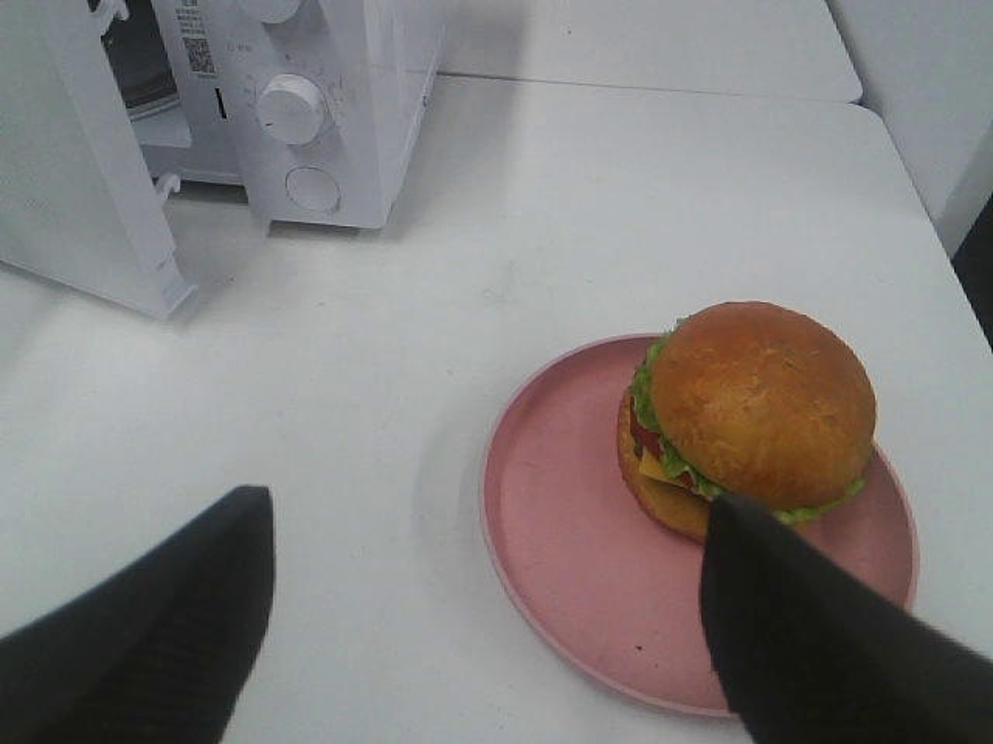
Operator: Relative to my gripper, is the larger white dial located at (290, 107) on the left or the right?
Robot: Left
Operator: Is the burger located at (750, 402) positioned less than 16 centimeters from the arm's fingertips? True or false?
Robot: False
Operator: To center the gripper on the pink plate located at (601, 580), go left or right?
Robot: Right
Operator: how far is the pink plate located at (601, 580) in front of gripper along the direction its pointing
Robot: Roughly 20.3 centimeters
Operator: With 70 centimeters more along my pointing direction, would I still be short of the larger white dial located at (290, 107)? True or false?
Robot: False
